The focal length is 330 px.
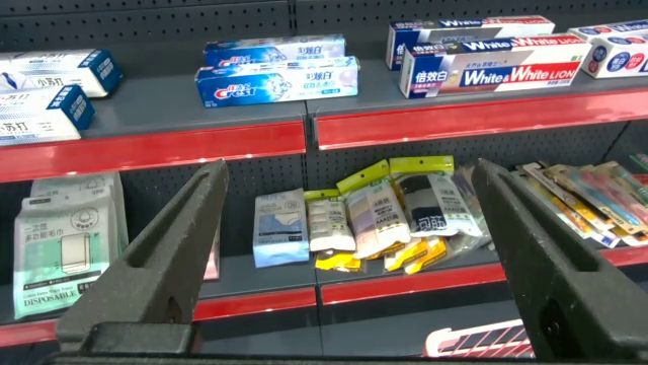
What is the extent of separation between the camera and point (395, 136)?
1.361ft

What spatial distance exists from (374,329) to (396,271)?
0.305 meters

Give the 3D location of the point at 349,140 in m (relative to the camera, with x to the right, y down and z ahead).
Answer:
(0.043, -0.054, 0.410)

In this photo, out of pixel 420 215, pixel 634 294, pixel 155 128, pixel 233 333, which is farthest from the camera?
pixel 233 333

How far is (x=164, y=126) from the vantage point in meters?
0.395

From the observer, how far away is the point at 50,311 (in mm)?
680

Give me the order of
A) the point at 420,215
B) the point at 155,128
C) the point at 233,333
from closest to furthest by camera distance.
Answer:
1. the point at 155,128
2. the point at 420,215
3. the point at 233,333

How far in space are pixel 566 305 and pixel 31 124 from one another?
476 mm

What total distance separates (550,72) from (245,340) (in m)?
0.983

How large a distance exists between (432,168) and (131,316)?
32.16 inches

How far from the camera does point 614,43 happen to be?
445 millimetres

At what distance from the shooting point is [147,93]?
459 millimetres

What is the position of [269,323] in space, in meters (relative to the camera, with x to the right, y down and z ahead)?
(-0.138, 0.431, 1.024)

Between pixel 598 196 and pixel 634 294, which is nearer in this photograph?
pixel 634 294

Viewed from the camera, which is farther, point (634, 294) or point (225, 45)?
point (225, 45)

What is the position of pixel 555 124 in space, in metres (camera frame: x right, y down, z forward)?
(0.327, -0.081, 0.442)

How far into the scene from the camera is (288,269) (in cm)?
73.7

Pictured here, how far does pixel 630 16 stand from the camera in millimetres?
660

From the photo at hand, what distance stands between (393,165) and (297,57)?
43.5cm

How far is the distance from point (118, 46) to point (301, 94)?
16.19 inches

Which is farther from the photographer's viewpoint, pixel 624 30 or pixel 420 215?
pixel 420 215

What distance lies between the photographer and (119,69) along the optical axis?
48.2cm

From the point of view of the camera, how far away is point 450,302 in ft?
3.176
